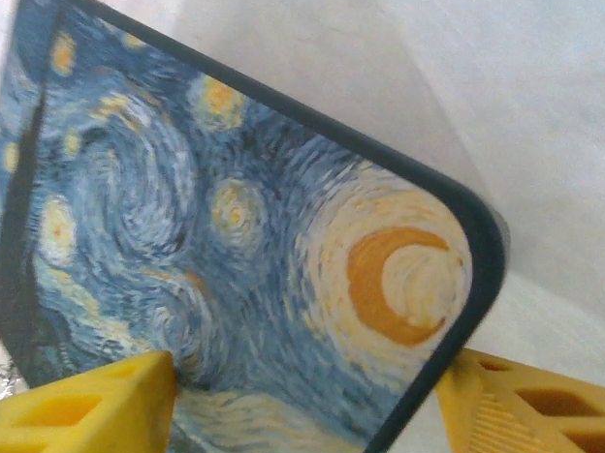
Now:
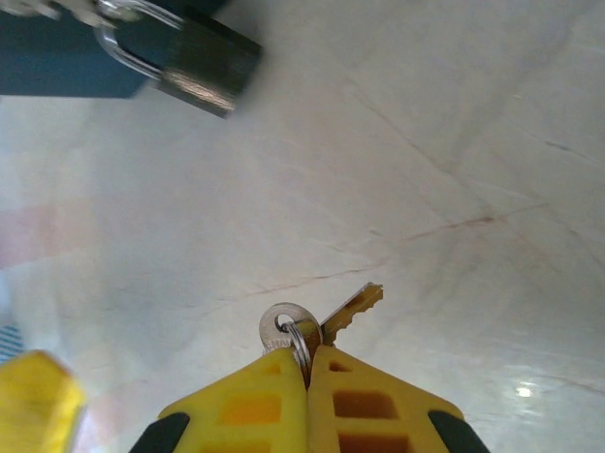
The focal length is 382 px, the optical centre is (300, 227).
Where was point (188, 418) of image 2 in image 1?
on the gripper
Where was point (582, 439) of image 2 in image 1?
out of view
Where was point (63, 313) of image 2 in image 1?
out of view
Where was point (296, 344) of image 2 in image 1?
moved
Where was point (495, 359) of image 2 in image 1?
out of view
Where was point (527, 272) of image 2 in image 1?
out of view
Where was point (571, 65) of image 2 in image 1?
out of view
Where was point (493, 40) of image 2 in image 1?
out of view
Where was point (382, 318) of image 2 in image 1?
out of view
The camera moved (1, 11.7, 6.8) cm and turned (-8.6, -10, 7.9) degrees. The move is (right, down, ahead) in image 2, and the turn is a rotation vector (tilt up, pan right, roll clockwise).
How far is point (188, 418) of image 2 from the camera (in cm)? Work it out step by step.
Same point in image 1: it moves with the camera, so can't triangulate
Depth by eye ≈ 6.2 cm
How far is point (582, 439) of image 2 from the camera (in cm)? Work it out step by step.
Same point in image 1: out of view, so can't triangulate
Depth by eye ≈ 9.8 cm
